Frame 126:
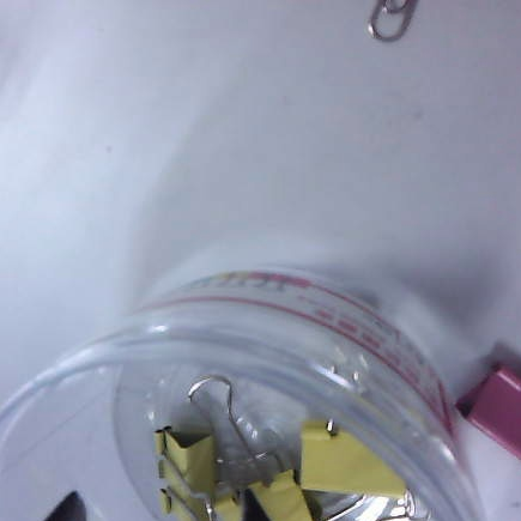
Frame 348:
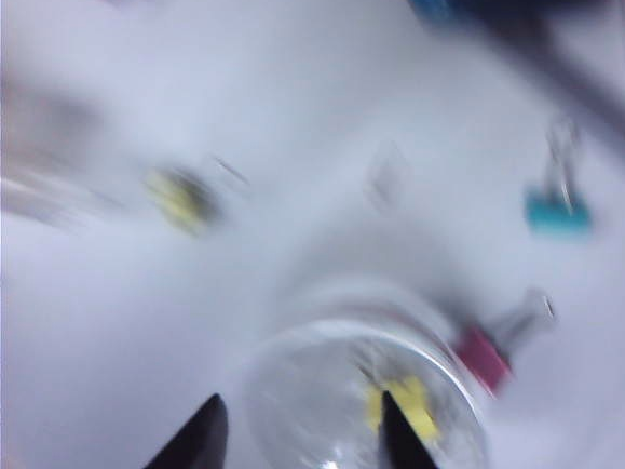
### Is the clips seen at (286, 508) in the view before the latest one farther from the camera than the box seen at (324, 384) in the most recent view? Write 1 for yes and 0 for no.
0

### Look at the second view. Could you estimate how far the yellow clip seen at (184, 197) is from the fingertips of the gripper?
0.166m

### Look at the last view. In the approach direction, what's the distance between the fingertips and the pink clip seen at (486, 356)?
0.098m

